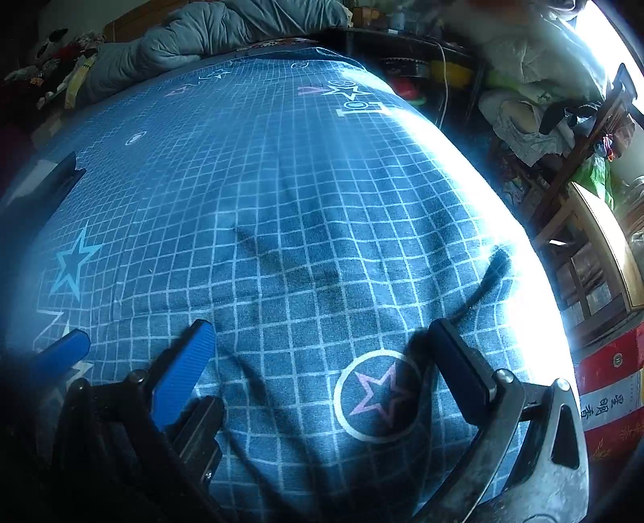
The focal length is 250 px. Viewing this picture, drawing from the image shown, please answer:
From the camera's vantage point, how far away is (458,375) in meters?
0.076

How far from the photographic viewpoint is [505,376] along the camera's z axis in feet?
0.199

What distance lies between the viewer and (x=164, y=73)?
0.790 metres

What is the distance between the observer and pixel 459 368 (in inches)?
3.01

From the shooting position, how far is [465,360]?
75mm
